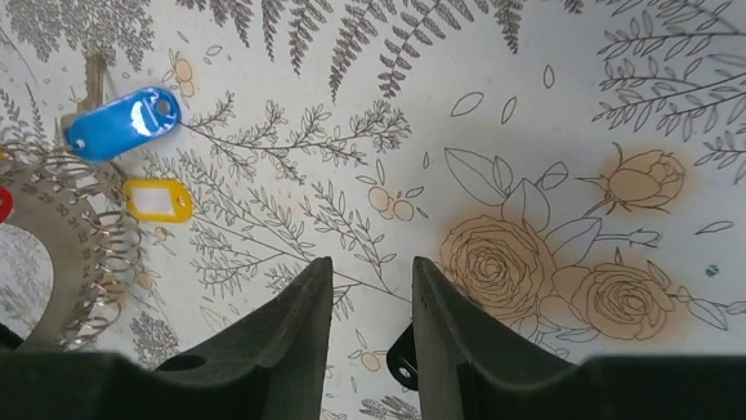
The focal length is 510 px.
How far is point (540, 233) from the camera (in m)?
0.161
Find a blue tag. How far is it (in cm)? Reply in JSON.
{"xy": [135, 120], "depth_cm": 21.2}
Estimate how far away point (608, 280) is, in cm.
15.5
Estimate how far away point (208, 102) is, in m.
0.216
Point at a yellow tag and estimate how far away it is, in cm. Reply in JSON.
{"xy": [152, 199], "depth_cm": 25.8}
